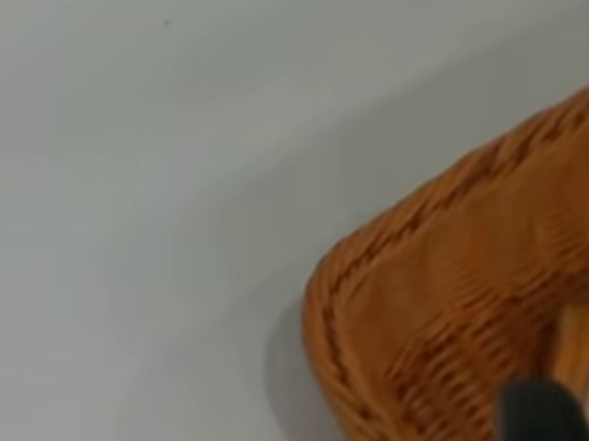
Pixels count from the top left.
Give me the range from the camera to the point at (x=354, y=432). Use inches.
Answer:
roughly 15.3 inches
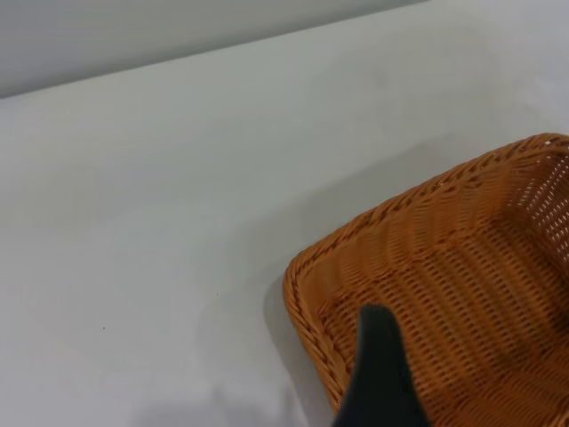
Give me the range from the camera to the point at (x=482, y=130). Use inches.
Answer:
roughly 23.4 inches
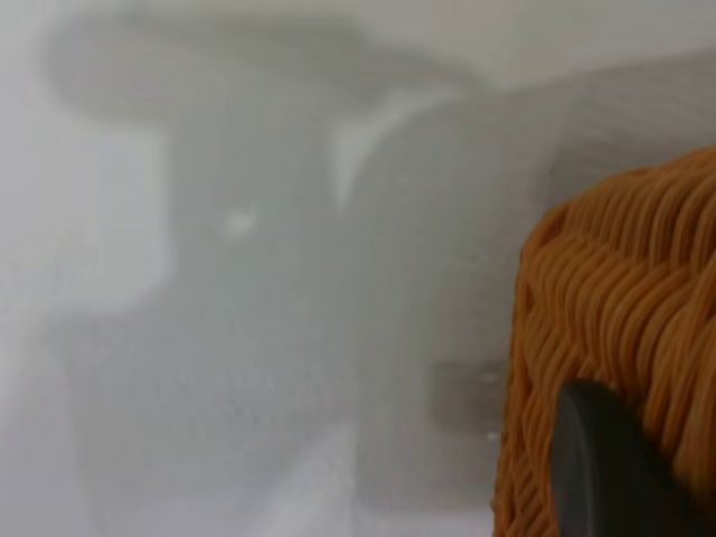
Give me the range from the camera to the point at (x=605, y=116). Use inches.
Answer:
roughly 9.2 inches
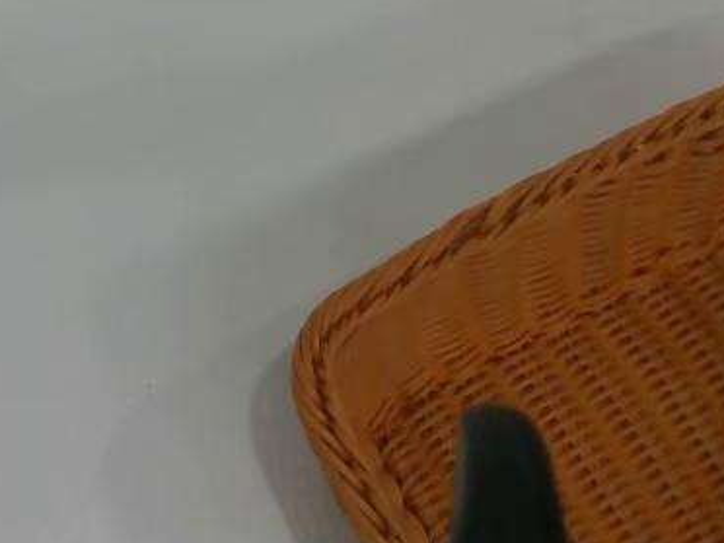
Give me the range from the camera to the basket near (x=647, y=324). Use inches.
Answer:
roughly 20.5 inches
